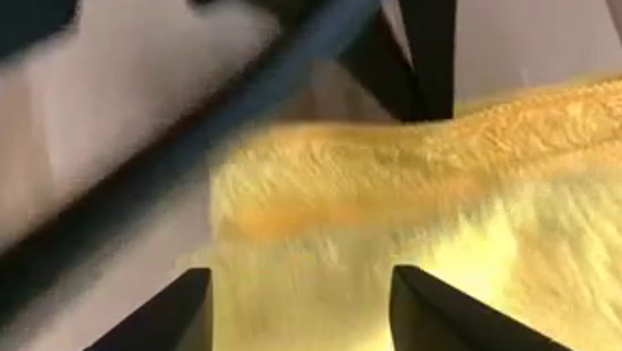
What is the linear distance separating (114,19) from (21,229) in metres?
0.079

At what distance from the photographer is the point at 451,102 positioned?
17.3 cm

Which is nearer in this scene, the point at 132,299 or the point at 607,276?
the point at 607,276

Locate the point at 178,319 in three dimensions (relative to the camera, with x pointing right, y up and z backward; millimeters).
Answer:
(-18, -19, -80)

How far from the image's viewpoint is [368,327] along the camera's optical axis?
0.141 meters

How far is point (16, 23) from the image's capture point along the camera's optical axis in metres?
0.134

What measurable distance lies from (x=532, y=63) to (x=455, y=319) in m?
0.117

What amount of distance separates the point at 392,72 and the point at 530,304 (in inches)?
2.73

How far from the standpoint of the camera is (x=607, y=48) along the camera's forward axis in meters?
0.178

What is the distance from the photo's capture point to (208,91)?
7.66 inches

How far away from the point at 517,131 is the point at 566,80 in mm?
33

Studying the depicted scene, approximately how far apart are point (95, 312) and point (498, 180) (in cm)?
12.3

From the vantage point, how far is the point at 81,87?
204 mm

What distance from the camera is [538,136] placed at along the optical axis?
0.509 feet

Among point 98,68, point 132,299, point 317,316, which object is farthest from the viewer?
point 98,68

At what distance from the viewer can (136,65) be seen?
20.2 centimetres

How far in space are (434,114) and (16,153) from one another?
13.9 centimetres

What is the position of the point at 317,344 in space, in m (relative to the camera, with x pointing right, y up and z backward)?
(0.001, -0.039, -0.142)

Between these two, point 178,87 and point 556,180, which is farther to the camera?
point 178,87

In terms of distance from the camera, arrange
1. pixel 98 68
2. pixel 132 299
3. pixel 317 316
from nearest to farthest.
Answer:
pixel 317 316 < pixel 132 299 < pixel 98 68

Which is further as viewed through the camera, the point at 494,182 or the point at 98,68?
the point at 98,68

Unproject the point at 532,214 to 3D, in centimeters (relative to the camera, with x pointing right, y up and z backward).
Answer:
(5.1, -0.9, -14.8)

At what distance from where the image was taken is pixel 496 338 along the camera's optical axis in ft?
0.255
